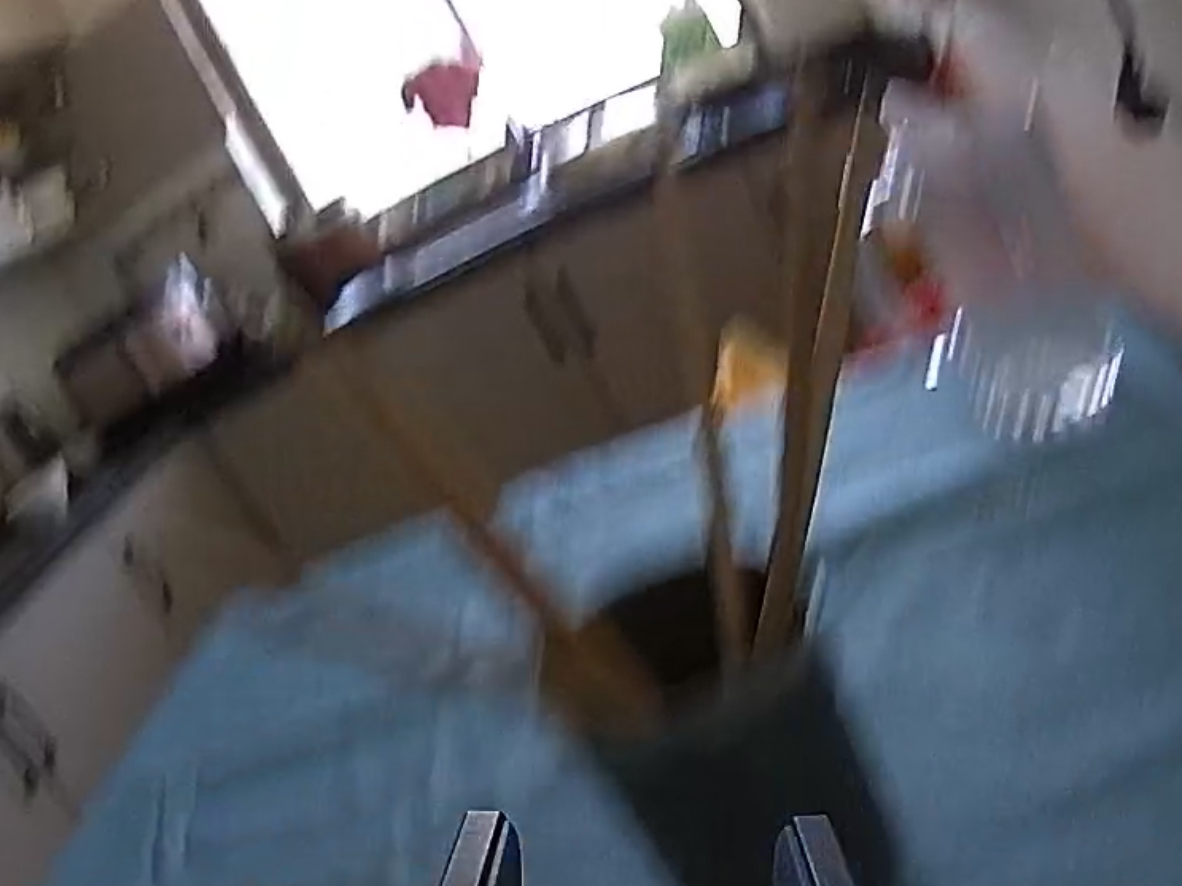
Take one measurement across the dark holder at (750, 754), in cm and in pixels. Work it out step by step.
Physical span ≈ 6.1 cm
Edge pixels: (624, 797), (841, 709)
Span in pixels = √((841 − 624)² + (797 − 709)²) = 234 px
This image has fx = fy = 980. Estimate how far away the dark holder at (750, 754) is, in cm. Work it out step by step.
Distance from the camera = focal length × physical span ÷ span in pixels = 980 × 6.1 ÷ 234 = 25.5 cm
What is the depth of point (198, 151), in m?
1.92
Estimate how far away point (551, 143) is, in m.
1.64
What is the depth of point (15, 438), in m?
1.72
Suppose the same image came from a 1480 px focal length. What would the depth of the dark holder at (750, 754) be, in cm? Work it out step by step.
Distance from the camera = focal length × physical span ÷ span in pixels = 1480 × 6.1 ÷ 234 = 38.6 cm
